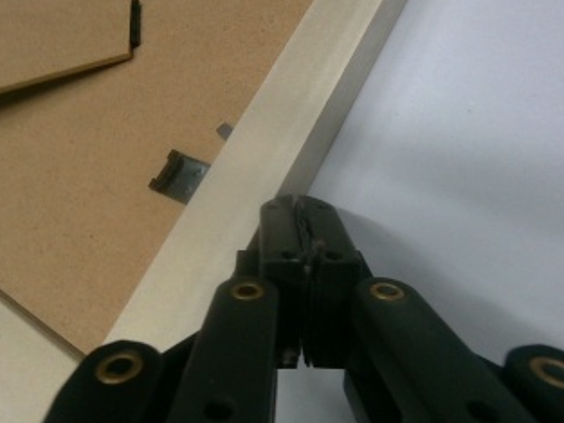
The real-world distance between the small grey metal clip at column 181, row 175 and the surface at column 9, row 123 is approximately 10.2 cm.
Seen from the camera, of the surface at column 287, row 335 and the small grey metal clip at column 181, row 175 the further one is the small grey metal clip at column 181, row 175.
In camera coordinates, the surface at column 38, row 324 has a depth of 10.8 cm.
From where the picture was taken, the surface at column 509, row 121 is about 11.9 cm away.
The actual distance between the surface at column 287, row 335 and the surface at column 38, row 324 is close to 7.7 cm.
The estimated depth of the surface at column 172, row 218 from the camera is 12.0 cm.
From the viewpoint of this photo, the surface at column 78, row 339 is 10.5 cm away.
